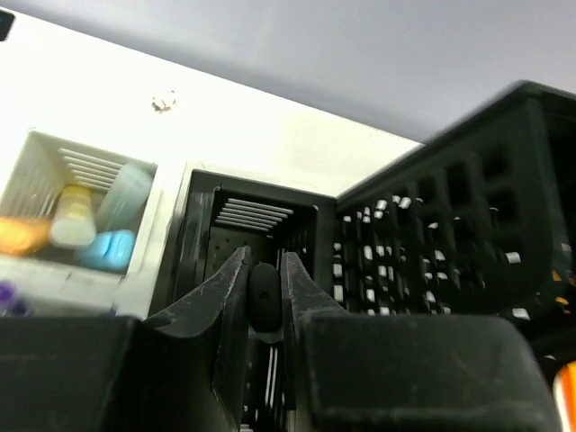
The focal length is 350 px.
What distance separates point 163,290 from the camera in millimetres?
215

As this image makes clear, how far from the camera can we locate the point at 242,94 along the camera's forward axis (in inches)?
16.16

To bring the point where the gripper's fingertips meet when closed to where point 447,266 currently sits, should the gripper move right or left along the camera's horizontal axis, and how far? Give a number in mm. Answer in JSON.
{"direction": "right", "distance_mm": 85}

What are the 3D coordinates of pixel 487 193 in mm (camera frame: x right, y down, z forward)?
(88, -11, 150)

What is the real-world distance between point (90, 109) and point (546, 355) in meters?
0.51

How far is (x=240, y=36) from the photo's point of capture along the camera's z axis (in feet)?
1.18

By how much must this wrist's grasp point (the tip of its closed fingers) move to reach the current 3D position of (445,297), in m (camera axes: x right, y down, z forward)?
(0.083, 0.020, 0.018)

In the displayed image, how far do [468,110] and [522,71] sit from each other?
75 mm

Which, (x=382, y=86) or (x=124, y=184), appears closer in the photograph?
(x=124, y=184)

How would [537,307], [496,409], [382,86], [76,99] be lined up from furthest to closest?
[382,86] > [76,99] > [537,307] > [496,409]

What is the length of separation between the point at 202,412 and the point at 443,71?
1.359 feet

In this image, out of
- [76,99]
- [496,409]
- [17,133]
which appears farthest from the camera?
[76,99]

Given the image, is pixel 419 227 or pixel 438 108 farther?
pixel 438 108

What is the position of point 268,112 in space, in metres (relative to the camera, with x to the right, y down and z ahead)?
(-0.015, -0.127, 0.417)

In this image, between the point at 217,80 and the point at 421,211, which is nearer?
the point at 421,211

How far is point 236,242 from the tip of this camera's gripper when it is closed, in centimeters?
19.4

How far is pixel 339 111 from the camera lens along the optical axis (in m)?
0.46

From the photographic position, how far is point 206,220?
0.744 ft

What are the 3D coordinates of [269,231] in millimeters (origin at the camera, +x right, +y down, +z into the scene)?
(-11, 11, 329)

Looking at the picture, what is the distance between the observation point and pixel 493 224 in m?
0.15

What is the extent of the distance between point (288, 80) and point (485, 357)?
423 mm

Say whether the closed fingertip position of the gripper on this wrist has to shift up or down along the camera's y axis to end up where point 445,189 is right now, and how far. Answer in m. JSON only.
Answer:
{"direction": "up", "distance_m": 0.031}

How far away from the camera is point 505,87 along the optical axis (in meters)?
0.39

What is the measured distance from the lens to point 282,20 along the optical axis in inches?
13.19

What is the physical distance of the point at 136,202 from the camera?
22.8 centimetres

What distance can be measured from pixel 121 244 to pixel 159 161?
5.7 centimetres

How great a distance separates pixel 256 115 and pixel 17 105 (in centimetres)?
23.5
